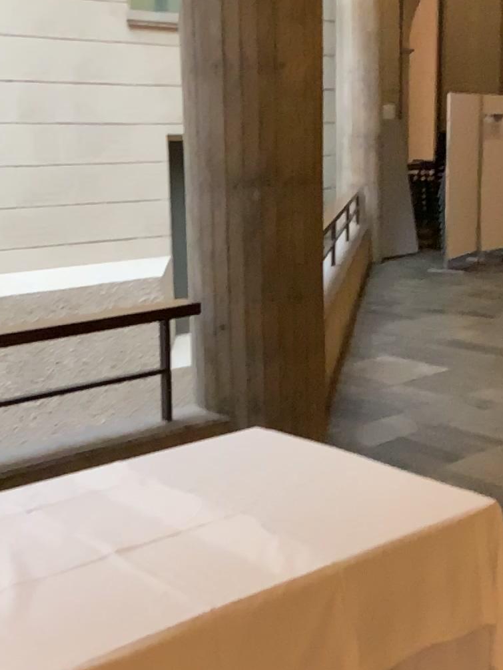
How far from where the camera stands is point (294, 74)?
3.78 metres

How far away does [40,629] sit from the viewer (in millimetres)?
1855

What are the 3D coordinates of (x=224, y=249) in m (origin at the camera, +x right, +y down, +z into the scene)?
(-0.10, -0.32, 3.94)

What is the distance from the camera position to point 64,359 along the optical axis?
3.71 meters

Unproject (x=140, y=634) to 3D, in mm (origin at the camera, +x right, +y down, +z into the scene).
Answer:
(-187, 504, 1818)

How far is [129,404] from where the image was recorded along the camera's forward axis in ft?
12.9

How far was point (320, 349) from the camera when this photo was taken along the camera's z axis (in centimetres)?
437

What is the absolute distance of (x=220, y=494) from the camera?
99.8 inches

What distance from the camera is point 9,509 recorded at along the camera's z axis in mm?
2446

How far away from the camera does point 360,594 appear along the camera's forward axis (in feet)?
6.95

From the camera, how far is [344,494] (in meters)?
2.49

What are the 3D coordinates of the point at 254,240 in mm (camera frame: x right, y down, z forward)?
(13, -352, 3900)
